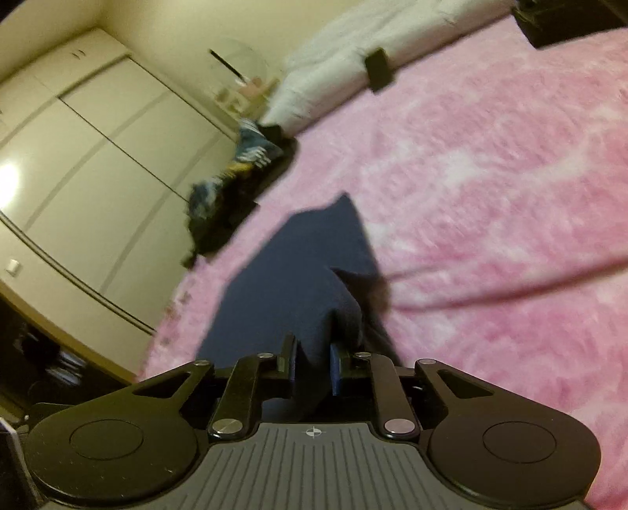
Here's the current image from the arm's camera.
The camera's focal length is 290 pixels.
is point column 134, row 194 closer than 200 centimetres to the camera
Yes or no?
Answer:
Yes.
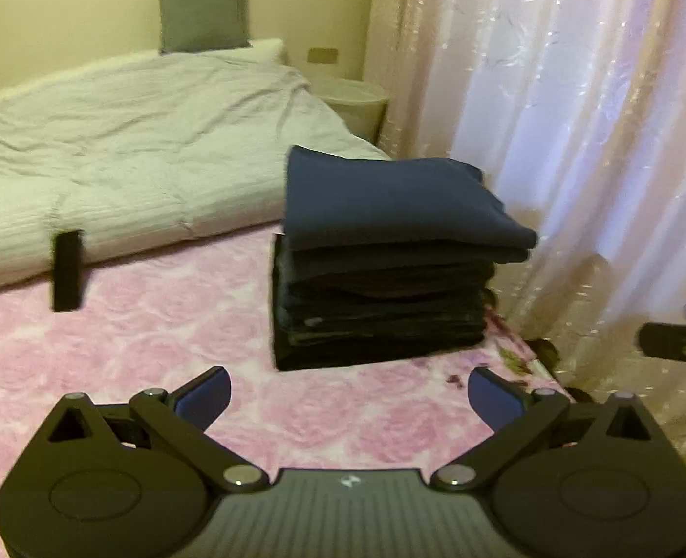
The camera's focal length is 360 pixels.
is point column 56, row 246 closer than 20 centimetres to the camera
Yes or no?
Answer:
No.
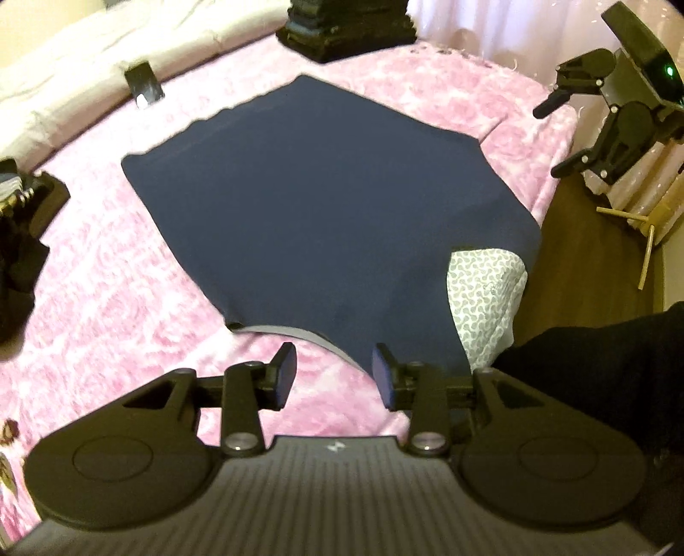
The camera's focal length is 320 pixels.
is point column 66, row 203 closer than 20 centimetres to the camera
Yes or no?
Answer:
No.
